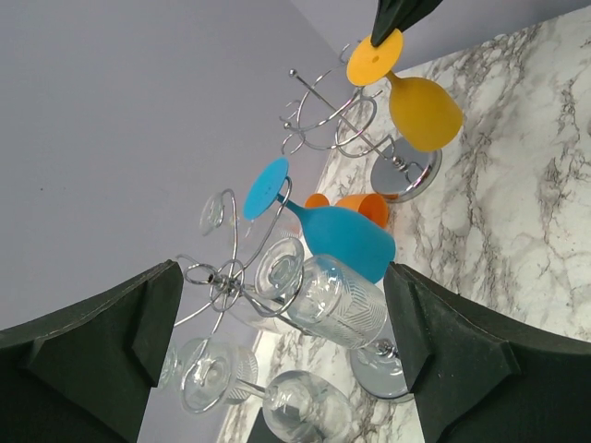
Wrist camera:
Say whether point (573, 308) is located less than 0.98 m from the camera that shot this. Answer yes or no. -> yes
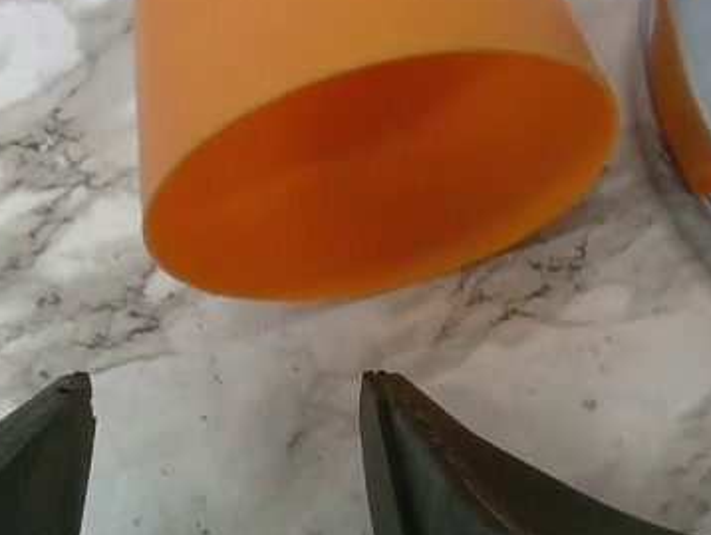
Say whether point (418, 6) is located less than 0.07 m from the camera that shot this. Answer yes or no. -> no
